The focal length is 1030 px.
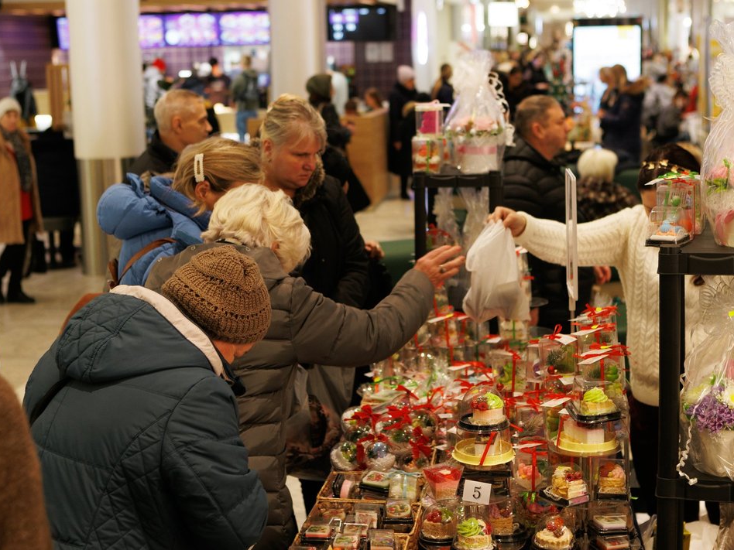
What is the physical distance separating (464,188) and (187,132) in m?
1.58

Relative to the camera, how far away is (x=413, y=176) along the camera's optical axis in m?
3.85

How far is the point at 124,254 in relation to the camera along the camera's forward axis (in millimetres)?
3538

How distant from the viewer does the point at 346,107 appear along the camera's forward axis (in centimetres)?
1326

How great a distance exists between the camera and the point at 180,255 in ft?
8.90

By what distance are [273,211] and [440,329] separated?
120 centimetres

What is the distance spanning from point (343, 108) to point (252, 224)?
46.2 feet

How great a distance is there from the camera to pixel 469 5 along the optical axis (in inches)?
926

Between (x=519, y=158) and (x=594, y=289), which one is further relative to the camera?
(x=594, y=289)

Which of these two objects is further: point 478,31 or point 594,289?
point 478,31

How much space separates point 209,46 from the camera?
21.5 m

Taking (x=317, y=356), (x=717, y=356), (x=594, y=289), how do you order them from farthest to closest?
(x=594, y=289) → (x=317, y=356) → (x=717, y=356)

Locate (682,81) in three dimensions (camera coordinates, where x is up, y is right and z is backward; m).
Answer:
(3.74, 6.09, -19.68)

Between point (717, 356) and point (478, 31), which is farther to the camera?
point (478, 31)

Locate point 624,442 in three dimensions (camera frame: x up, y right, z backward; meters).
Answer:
(-0.44, 0.68, -2.69)

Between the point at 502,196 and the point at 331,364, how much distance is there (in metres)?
1.30

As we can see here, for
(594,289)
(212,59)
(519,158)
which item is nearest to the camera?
(519,158)

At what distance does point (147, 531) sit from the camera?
1.95m

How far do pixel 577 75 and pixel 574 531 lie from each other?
13459 millimetres

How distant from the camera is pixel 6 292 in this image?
9044 mm

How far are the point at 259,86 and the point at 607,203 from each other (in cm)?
1483

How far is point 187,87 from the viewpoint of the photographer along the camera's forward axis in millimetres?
7519

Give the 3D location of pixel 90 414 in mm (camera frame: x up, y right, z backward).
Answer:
(-260, -515, -1937)
